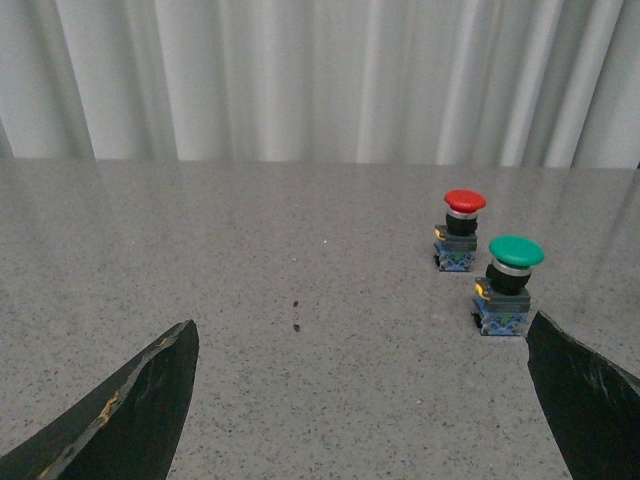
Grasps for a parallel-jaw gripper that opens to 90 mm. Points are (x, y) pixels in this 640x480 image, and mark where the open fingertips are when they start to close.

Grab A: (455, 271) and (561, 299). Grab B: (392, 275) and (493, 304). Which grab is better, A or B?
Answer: A

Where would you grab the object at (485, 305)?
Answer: [[468, 269], [549, 291]]

